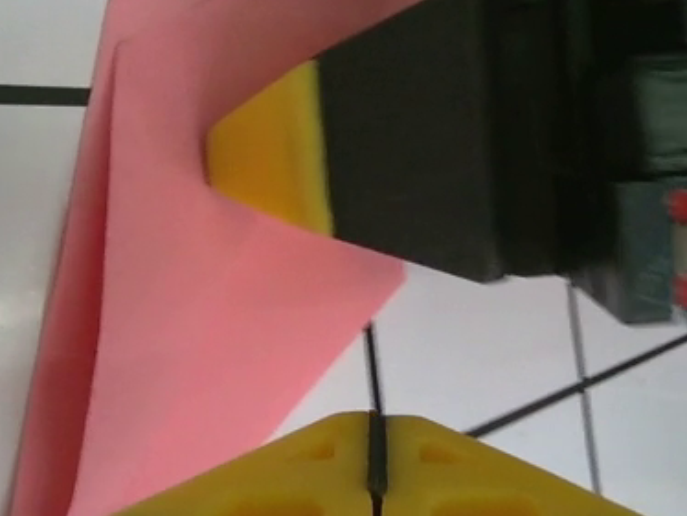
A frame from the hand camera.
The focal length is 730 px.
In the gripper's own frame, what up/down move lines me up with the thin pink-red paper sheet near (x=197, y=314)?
2.6 cm down.
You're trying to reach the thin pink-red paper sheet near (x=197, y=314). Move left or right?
Left.
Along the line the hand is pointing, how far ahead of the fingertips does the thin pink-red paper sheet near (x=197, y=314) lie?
6.4 cm.
